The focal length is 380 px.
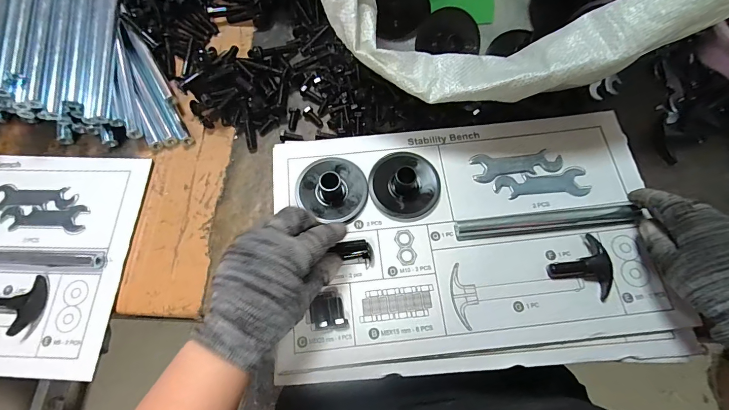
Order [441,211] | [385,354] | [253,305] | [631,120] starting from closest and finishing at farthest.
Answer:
[253,305] → [385,354] → [441,211] → [631,120]

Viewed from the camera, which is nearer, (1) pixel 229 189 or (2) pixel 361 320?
(2) pixel 361 320

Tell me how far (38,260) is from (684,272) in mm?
587

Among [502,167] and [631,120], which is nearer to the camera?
[502,167]

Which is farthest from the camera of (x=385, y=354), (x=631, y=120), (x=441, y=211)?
(x=631, y=120)

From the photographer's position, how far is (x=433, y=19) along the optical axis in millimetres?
403

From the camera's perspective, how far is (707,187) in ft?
1.323

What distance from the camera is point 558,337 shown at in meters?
0.333

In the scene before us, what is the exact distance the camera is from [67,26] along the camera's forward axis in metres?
0.429

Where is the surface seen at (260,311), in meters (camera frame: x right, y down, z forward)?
(-0.072, 0.074, 0.263)

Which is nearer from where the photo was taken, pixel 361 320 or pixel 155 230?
pixel 361 320

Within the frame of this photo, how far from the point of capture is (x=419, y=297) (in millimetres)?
346

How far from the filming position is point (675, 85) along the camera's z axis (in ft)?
1.453

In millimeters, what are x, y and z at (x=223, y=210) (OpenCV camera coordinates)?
(-151, 6, 404)

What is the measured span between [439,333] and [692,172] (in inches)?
13.05

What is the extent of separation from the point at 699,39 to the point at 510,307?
38.9 cm

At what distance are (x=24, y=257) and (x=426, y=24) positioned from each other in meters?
0.486

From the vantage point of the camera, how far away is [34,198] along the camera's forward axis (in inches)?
16.30

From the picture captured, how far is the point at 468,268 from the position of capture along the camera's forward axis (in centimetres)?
35.5

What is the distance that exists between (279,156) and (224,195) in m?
0.074

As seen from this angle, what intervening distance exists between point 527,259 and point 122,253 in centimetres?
40.6

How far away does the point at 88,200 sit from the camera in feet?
1.350

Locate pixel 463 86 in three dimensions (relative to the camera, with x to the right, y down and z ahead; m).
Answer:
(0.090, -0.108, 0.342)
